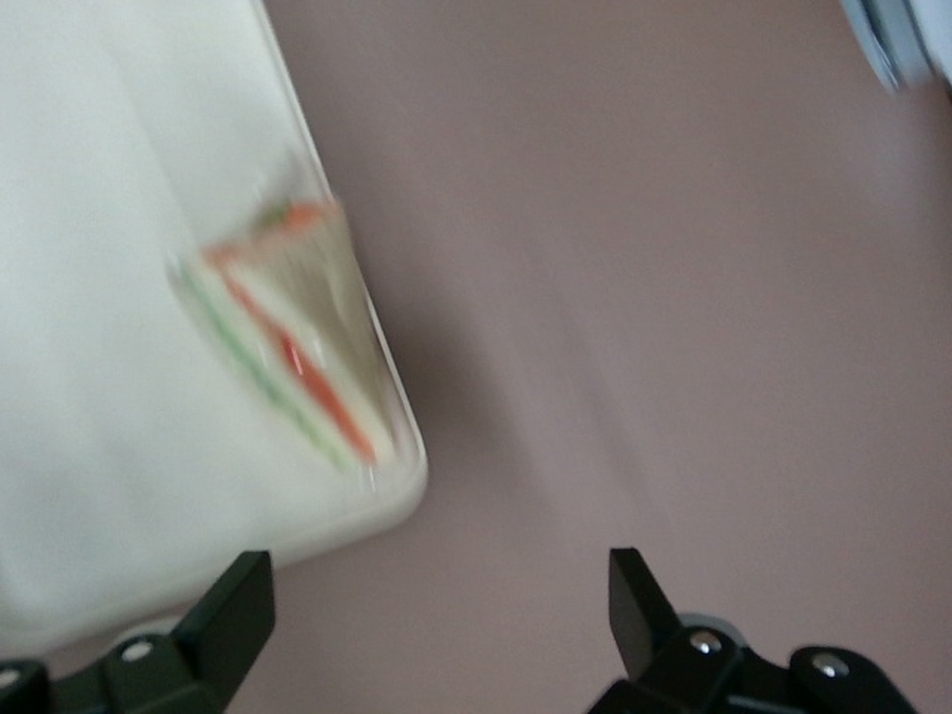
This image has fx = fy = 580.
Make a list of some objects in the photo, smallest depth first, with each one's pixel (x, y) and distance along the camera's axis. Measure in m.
wrapped sandwich: [286, 299], 0.224 m
white plastic tray: [136, 467], 0.318 m

